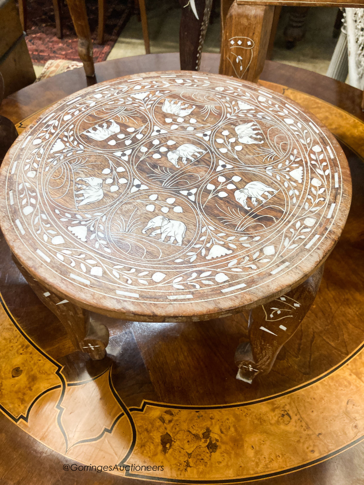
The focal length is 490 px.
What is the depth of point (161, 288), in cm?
51.5
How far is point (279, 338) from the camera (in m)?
0.60
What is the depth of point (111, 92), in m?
0.74
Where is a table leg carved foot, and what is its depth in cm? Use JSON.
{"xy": [275, 328], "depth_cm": 59.1}
